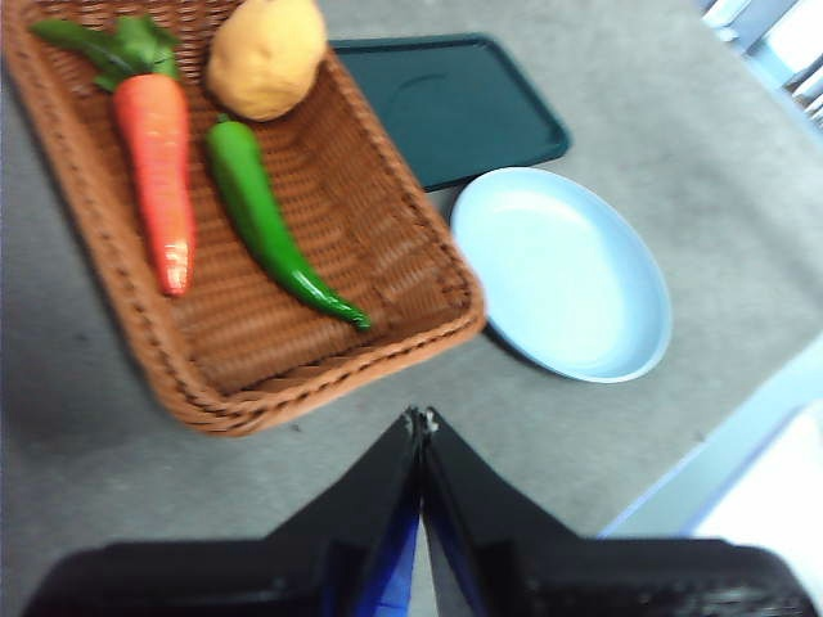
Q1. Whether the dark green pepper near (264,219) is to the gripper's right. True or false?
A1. false

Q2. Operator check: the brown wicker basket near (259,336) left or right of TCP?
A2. left

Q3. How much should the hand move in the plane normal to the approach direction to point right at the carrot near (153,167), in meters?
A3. left by 0.151 m, then up by 0.031 m

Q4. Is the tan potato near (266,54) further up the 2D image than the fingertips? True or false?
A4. true

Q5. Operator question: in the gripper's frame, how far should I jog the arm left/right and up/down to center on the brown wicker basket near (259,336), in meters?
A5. left by 0.095 m, then down by 0.063 m

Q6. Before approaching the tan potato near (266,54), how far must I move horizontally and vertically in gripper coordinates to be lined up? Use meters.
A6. left by 0.097 m, then up by 0.093 m

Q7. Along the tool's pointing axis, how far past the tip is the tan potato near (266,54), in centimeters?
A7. 28.5 cm

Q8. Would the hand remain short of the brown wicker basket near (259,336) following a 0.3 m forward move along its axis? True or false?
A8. false

